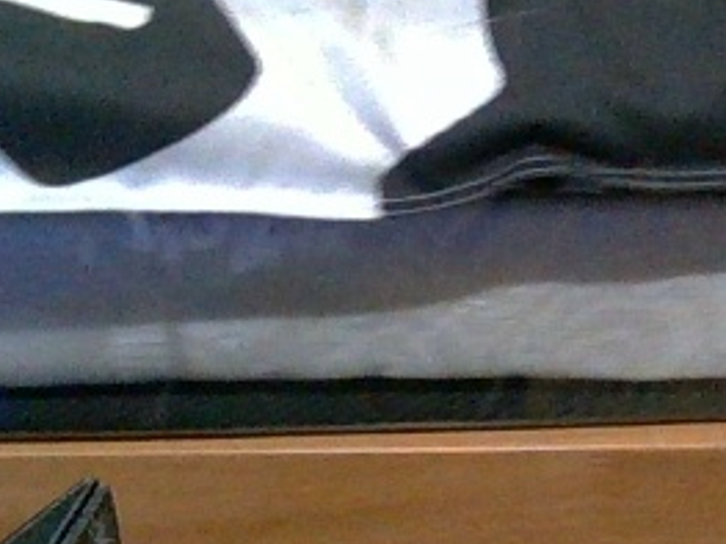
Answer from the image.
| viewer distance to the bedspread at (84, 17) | 26 cm. |
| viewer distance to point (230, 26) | 26 cm. |
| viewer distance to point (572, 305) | 27 cm. |
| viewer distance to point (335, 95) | 25 cm. |
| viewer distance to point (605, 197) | 25 cm. |
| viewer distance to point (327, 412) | 29 cm. |
